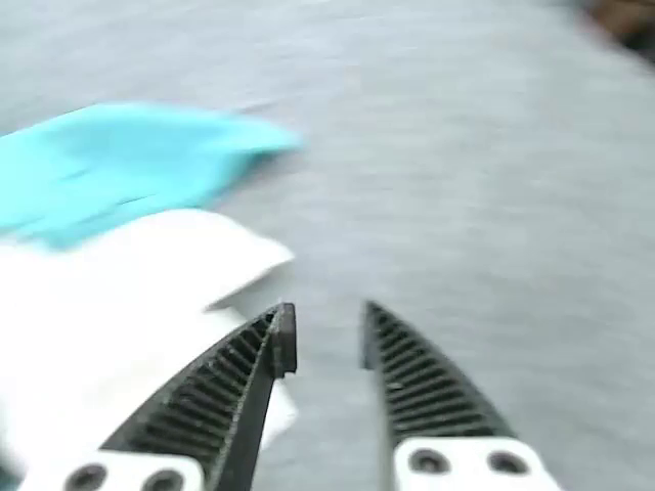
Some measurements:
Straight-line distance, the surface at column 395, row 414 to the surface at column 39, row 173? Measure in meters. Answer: 0.226
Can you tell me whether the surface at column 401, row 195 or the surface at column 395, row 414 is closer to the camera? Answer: surface at column 395, row 414
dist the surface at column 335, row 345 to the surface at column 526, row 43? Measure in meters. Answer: 0.232
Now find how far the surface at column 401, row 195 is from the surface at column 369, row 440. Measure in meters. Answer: 0.142
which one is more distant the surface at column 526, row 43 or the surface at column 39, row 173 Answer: surface at column 526, row 43
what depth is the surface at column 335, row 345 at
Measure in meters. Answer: 0.266
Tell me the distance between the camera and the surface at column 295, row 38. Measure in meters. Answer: 0.294
